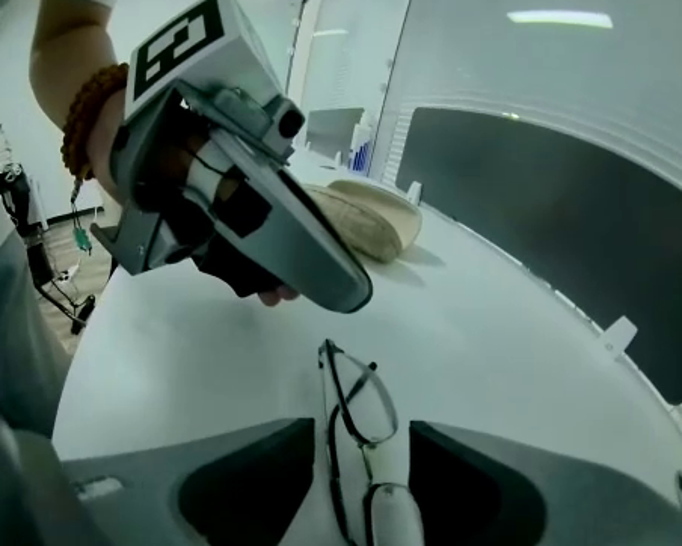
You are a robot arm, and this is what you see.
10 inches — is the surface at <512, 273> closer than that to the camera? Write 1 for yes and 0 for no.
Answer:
0
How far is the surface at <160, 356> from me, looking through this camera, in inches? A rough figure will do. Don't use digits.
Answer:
Five inches
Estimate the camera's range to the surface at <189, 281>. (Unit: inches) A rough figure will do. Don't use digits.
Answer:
Eight inches
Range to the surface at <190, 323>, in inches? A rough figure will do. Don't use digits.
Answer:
Six inches
